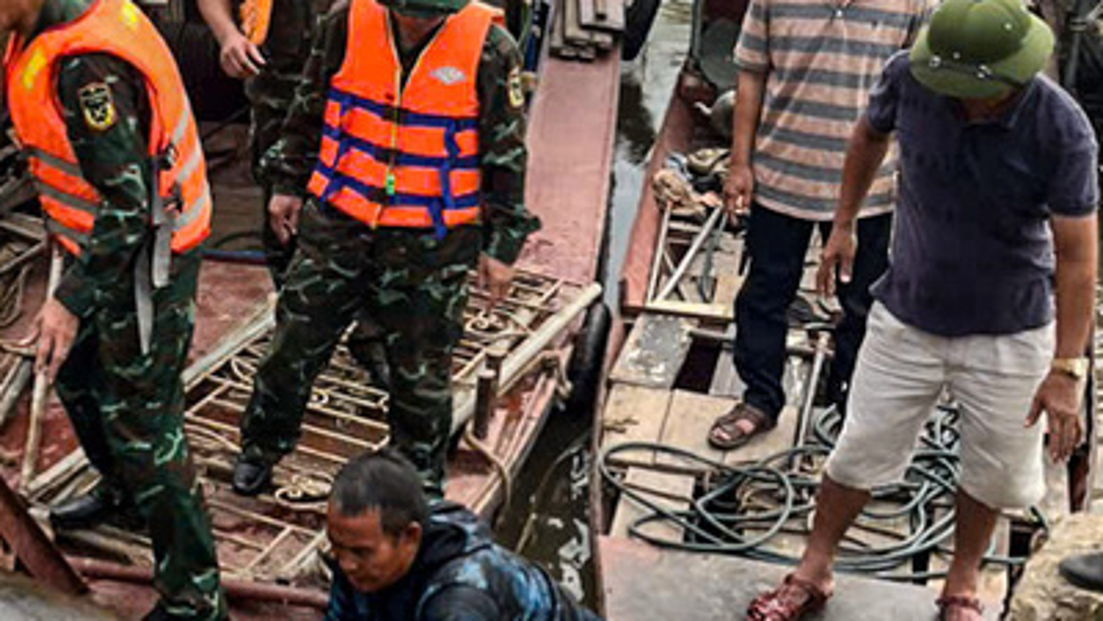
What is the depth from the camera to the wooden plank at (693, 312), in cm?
749.6
